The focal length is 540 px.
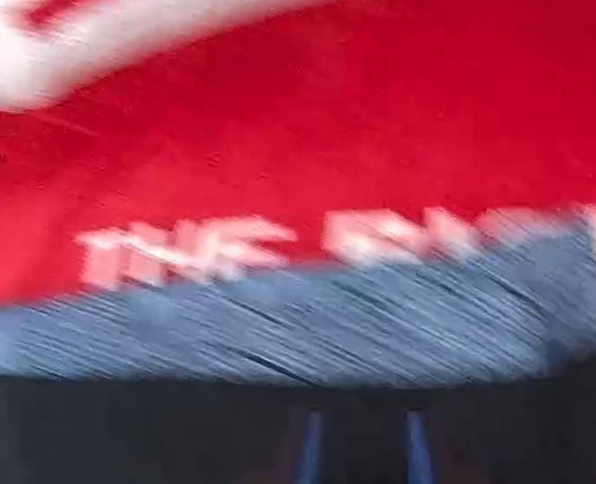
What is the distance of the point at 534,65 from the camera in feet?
0.554

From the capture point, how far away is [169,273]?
215 mm

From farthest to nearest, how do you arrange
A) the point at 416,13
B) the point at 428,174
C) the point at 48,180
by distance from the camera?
the point at 48,180, the point at 428,174, the point at 416,13

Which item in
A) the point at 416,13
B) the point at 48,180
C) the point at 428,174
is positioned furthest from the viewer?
the point at 48,180

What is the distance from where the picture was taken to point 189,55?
0.183 m

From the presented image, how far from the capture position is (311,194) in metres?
0.207

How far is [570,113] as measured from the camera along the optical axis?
0.177 meters

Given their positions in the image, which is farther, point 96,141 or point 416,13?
point 96,141

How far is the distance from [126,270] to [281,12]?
0.122m

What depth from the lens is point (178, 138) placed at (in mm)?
227

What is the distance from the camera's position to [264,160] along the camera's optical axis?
8.57 inches

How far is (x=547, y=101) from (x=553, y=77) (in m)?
0.010

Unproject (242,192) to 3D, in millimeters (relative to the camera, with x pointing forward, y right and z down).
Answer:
(217, -22, -20)

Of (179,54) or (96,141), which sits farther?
(96,141)

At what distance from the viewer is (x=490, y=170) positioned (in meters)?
0.188

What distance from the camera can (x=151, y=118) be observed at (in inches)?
8.52

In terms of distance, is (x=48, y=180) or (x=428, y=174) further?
(x=48, y=180)

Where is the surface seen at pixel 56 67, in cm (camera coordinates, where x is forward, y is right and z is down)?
(17.7, -8.8, -6.4)

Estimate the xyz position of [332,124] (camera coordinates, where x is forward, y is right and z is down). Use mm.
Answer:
(206, 13, -45)

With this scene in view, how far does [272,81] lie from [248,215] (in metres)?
0.053

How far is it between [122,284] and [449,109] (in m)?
0.147

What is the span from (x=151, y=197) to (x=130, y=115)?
0.122 ft
